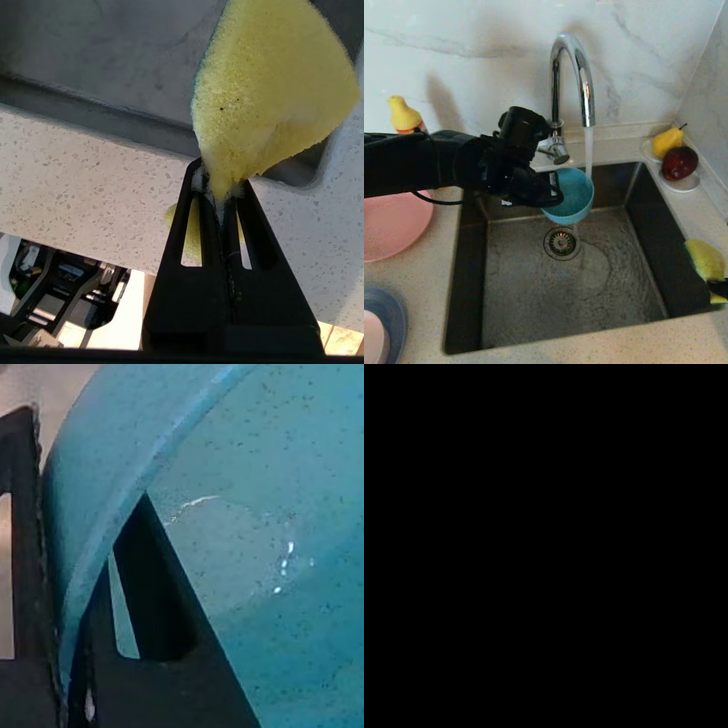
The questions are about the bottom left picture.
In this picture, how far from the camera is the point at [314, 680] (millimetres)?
173 millimetres
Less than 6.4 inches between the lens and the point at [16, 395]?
no
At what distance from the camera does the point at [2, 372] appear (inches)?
15.4 inches
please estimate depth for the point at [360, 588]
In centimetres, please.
17.5 centimetres
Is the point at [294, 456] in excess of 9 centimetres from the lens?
yes
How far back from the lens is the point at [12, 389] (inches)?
15.7 inches
